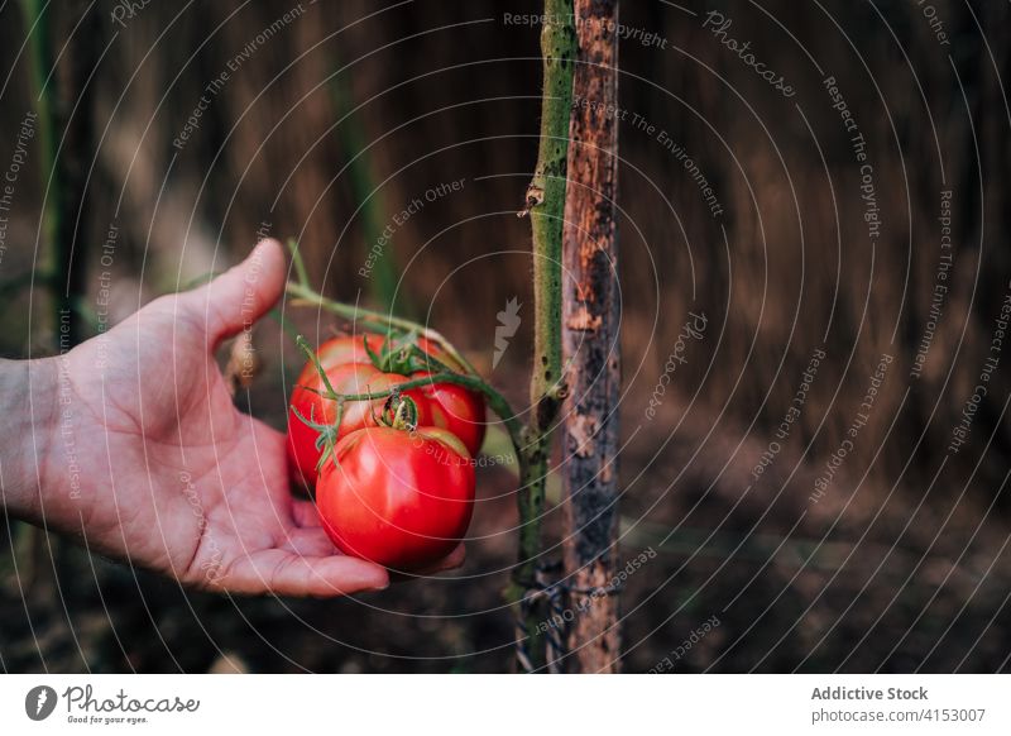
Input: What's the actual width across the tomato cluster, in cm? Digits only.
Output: 8.1
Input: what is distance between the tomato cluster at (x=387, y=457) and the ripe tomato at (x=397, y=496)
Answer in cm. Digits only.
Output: 1.7
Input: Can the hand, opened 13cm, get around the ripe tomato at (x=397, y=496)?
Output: yes
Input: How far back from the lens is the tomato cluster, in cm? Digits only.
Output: 60.0
